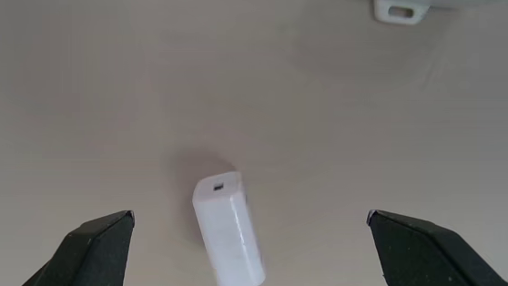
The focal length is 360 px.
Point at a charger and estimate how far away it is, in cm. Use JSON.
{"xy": [229, 231], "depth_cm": 15.4}
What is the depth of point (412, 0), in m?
0.138
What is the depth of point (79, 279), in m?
0.066
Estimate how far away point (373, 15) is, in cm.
14.6
